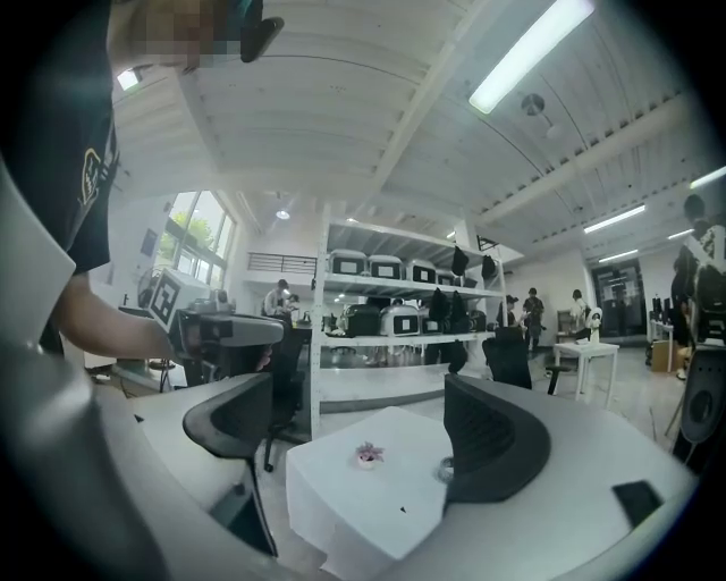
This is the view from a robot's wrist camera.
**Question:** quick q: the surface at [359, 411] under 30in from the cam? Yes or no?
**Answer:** No.

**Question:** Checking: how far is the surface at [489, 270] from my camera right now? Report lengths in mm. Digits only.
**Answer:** 1496

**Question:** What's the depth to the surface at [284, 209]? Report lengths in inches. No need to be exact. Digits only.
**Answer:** 201

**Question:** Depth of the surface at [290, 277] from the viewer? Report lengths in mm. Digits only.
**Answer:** 6026

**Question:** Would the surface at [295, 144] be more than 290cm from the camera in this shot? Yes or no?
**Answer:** No.

